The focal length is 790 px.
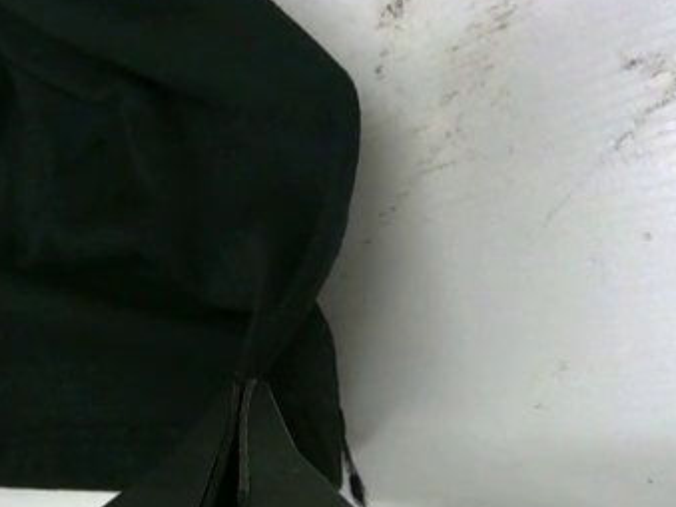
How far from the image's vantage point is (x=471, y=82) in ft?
0.708

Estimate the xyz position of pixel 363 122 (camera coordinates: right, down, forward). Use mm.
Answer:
(7, -38, 232)

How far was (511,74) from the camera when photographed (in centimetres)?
21.0

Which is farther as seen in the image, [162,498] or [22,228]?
[22,228]

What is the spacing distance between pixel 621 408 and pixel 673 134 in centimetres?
6.5

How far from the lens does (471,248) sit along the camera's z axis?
21.4 centimetres

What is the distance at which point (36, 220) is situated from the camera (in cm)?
28.3

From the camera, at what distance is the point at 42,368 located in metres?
0.289

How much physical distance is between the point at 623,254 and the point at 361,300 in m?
0.072

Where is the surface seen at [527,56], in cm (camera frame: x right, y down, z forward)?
(4.8, -5.0, 20.8)

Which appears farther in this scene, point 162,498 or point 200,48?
point 200,48

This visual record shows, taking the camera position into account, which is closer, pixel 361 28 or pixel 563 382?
pixel 563 382

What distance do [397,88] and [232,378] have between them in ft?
0.329

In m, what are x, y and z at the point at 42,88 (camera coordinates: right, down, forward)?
(-0.108, -0.060, 0.281)

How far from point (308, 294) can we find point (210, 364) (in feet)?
0.155

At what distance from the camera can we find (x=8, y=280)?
0.286m

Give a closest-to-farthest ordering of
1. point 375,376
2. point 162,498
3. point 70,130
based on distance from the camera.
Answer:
point 162,498 → point 375,376 → point 70,130

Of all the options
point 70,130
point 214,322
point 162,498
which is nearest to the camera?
point 162,498

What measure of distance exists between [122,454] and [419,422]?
0.390 ft

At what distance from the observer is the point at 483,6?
0.705 ft

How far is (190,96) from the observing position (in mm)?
250

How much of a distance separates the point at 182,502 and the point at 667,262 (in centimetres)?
14.1

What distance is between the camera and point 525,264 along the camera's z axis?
206mm
